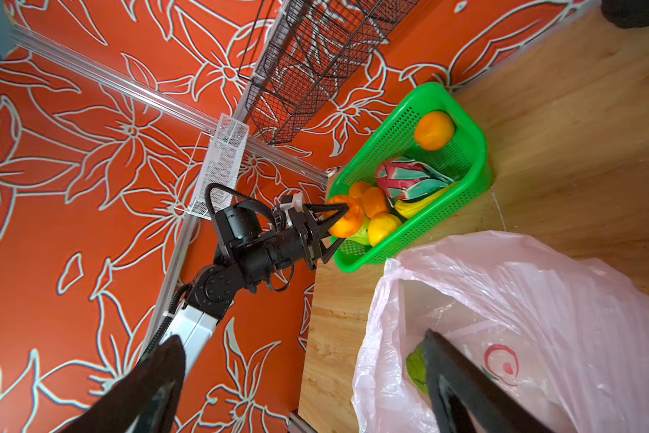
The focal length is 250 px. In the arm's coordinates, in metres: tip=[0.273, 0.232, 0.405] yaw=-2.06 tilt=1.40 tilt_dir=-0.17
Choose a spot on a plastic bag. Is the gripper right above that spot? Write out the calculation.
Plastic bag: at (593, 328)
Going straight down, the gripper lands at: (549, 384)
Gap right in the picture ≈ 0.036 m
Gap up in the picture ≈ 0.024 m
Picture right, in the arm's axes = (cos(yaw), sin(yaw)) = (cos(-2.06), sin(-2.06)) = (-0.470, -0.883)
Picture up, in the arm's axes = (-sin(yaw), cos(yaw)) = (0.883, -0.470)
Move = gap right · picture right + gap up · picture up = 0.036 · (-0.470, -0.883) + 0.024 · (0.883, -0.470) = (0.004, -0.043) m
Target = tip + move = (0.273, 0.232) + (0.004, -0.043) = (0.277, 0.189) m
Length of the move = √(0.004² + (-0.043)²) = 0.043 m
Lined up (within 0.02 m)? 0.043 ≥ 0.02, so no
